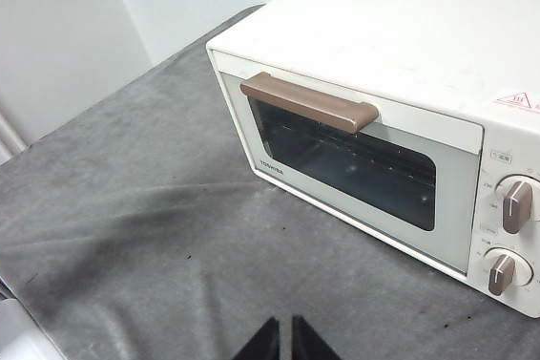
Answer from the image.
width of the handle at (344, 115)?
~2.3 cm
